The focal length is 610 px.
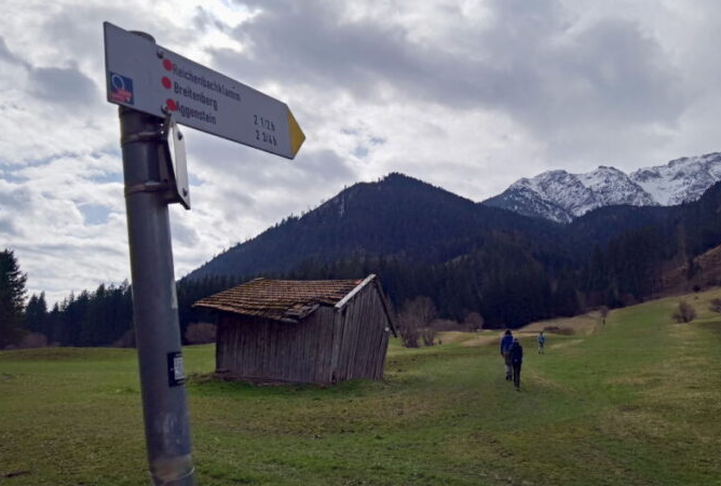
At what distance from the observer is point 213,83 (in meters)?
3.92

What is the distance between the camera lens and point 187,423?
125 inches

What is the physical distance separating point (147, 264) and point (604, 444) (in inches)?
654

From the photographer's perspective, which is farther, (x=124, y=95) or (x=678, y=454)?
(x=678, y=454)

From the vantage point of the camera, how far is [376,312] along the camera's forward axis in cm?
3155

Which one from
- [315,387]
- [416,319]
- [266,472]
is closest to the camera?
[266,472]

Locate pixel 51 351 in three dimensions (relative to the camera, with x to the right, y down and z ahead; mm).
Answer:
(-27286, 9568, 56858)

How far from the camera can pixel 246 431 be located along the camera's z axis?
17.9m

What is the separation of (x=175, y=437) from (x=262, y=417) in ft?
59.0

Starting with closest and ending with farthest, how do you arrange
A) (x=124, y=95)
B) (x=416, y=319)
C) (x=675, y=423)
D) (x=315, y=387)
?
(x=124, y=95), (x=675, y=423), (x=315, y=387), (x=416, y=319)

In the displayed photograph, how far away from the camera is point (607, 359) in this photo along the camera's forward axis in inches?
1419

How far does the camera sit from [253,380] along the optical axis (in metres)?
28.6

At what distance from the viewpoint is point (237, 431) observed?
58.4ft

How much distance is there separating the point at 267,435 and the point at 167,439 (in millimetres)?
14949

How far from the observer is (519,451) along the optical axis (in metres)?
15.6

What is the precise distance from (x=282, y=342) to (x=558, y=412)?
12.6 meters

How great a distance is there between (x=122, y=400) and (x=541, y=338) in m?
32.9

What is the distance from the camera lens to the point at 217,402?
23.6 meters

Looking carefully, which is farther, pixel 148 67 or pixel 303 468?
pixel 303 468

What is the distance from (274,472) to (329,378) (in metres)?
15.0

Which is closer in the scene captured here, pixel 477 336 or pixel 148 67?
pixel 148 67

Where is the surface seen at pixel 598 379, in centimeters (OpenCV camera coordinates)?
(1122, 643, 2852)

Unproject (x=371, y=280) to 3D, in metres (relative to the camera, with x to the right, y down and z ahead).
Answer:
(0.61, 1.87, 31.12)
